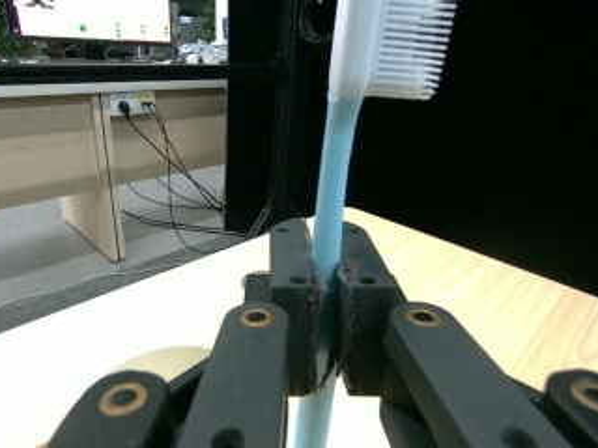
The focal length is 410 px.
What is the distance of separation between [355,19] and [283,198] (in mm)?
1309

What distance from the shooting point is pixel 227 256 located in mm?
456

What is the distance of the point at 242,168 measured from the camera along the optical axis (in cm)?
136.9

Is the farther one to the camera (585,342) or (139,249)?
(139,249)

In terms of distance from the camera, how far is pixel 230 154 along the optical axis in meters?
1.336

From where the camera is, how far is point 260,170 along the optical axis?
1.383 meters

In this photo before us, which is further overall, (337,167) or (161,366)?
(161,366)

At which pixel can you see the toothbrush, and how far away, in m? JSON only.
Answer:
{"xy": [333, 187], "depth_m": 0.083}

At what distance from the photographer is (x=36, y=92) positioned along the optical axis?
3.672 feet

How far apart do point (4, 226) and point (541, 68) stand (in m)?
1.987

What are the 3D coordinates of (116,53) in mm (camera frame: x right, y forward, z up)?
(-732, 1592, 687)

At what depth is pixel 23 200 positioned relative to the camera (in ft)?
3.958

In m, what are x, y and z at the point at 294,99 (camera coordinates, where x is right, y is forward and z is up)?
(-0.016, 1.256, 0.385)

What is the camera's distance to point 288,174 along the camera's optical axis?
4.431ft

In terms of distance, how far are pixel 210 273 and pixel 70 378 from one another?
0.551ft

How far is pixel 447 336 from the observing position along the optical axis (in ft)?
0.222

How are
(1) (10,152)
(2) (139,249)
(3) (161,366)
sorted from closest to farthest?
(3) (161,366) → (1) (10,152) → (2) (139,249)

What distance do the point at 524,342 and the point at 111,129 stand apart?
1315 mm
